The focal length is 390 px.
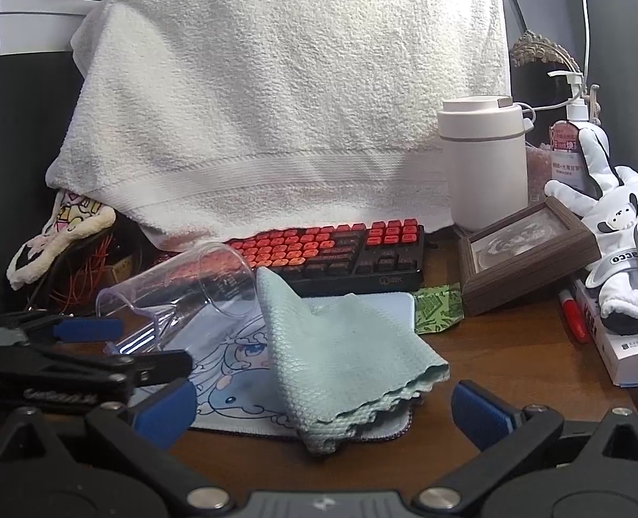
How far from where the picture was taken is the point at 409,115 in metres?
0.433

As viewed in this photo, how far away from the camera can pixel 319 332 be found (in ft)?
0.898

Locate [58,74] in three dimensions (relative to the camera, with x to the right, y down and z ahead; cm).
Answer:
(-41.9, -30.8, 48.7)

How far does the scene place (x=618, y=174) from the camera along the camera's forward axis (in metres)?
0.300

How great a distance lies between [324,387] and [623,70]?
0.481 m

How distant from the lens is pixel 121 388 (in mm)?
164

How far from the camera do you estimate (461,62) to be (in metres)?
0.409

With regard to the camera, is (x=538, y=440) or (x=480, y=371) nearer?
(x=538, y=440)

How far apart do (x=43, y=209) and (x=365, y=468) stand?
1.828 feet

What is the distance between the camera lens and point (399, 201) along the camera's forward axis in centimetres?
48.4

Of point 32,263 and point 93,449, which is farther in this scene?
point 32,263

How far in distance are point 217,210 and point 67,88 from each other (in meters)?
0.357

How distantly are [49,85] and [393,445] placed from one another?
2.182ft

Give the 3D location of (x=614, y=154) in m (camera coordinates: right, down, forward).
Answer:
(0.381, -0.145, 0.396)

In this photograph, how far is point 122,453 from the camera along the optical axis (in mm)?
64

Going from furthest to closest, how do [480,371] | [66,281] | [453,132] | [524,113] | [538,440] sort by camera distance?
[66,281], [524,113], [453,132], [480,371], [538,440]

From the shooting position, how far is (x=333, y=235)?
17.47 inches

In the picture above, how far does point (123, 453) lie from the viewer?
0.063m

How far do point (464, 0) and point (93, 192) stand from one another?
0.515 m

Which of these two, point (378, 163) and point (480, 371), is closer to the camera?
point (480, 371)

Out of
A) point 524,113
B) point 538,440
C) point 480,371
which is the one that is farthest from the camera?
point 524,113

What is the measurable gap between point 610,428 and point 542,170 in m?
0.404

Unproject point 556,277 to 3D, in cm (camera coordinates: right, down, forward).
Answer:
(17.9, 1.1, 26.1)
